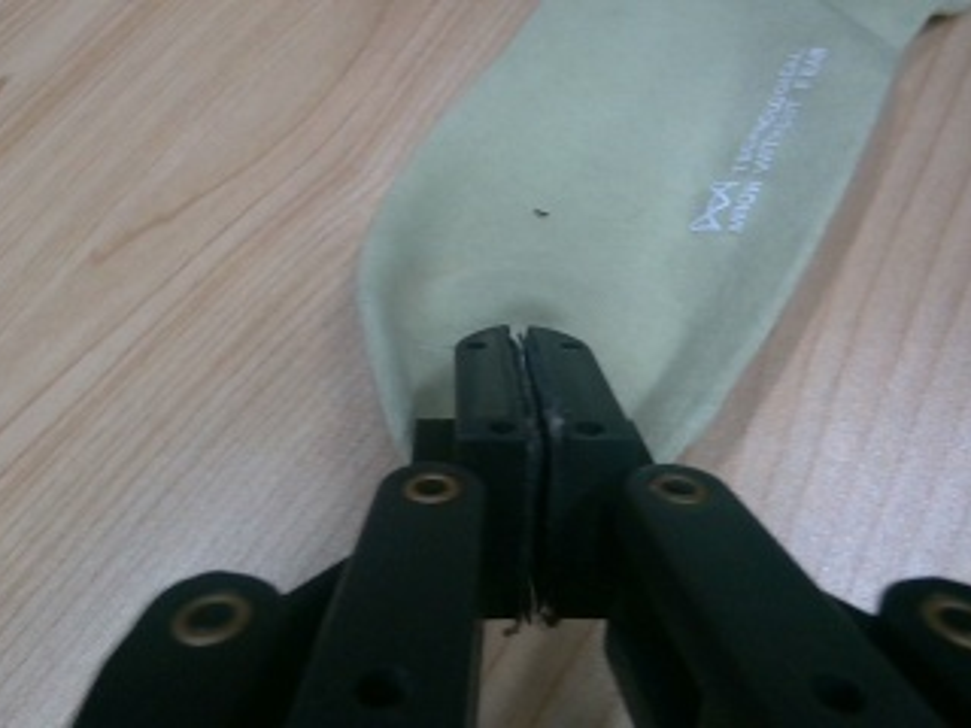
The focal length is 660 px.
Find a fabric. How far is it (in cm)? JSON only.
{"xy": [614, 201], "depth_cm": 12.7}
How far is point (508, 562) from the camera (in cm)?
7.7
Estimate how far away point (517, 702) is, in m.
0.097
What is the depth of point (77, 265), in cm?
13.5
